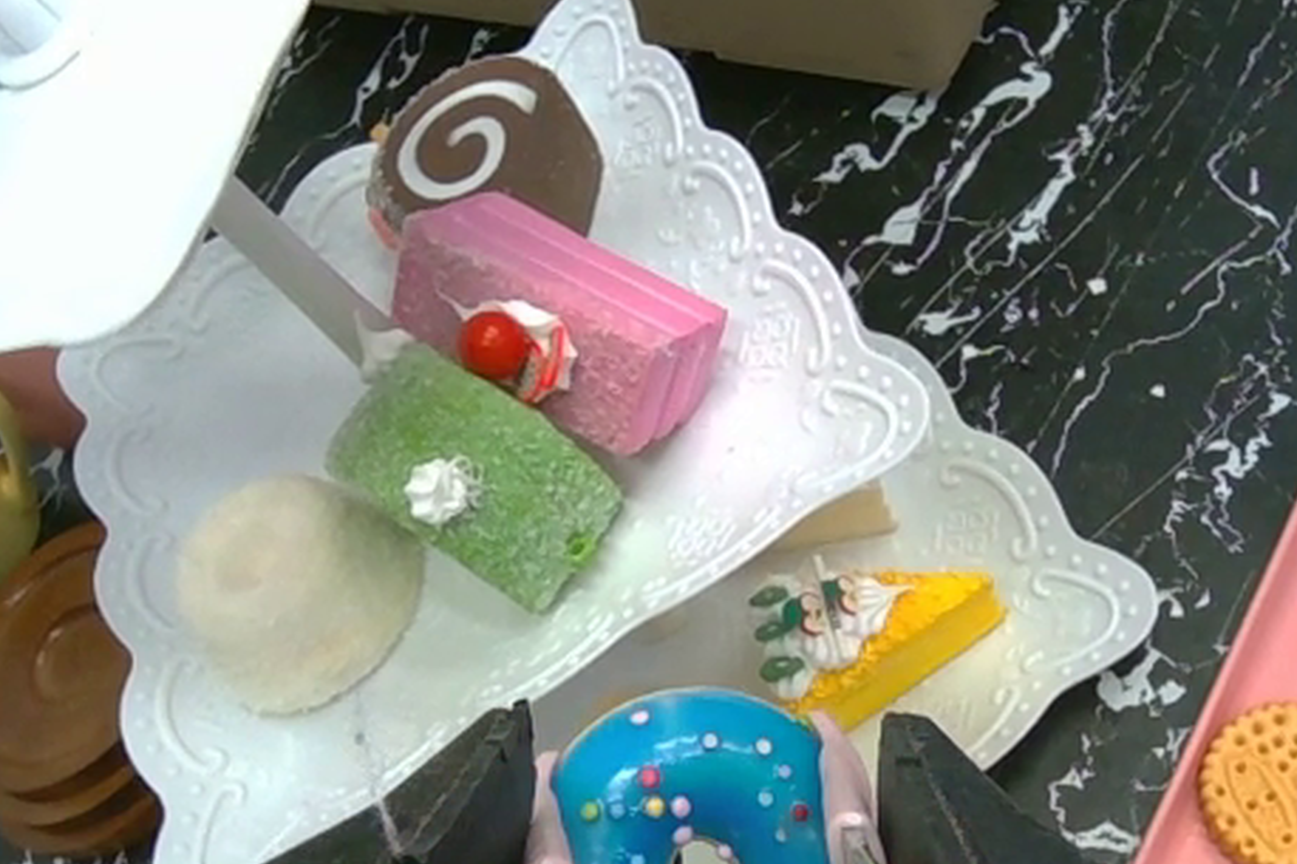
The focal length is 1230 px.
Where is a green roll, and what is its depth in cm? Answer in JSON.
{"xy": [477, 474], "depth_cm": 24.4}
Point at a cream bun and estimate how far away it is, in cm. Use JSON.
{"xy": [298, 590], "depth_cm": 27.0}
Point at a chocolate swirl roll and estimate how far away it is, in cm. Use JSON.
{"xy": [480, 145], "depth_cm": 29.7}
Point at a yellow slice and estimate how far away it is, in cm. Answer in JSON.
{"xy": [876, 627], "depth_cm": 35.4}
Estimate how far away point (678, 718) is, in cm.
20.2
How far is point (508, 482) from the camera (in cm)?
24.7
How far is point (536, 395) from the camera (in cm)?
25.5
